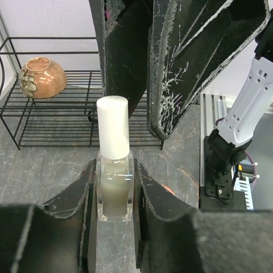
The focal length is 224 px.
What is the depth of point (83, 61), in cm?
82.4
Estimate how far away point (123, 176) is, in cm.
11.7
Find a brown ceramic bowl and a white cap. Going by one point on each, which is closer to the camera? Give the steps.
Brown ceramic bowl: at (43, 77), depth ≈ 56.7 cm
White cap: at (112, 126), depth ≈ 11.2 cm
Depths: 11.2 < 56.7
Answer: white cap
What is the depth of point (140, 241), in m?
0.101
